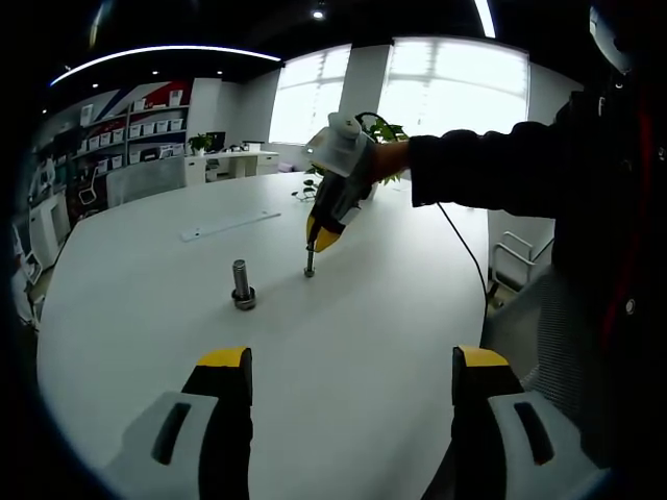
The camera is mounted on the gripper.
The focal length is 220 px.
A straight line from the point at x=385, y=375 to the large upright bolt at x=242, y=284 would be 20.5 centimeters long.
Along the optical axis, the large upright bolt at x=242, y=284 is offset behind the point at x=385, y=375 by 3.9 centimeters.
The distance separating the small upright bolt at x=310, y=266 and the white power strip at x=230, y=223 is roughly 29.8 centimeters.
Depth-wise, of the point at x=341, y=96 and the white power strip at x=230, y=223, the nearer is the white power strip at x=230, y=223.
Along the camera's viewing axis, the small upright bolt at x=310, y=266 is 35.9 centimeters out.
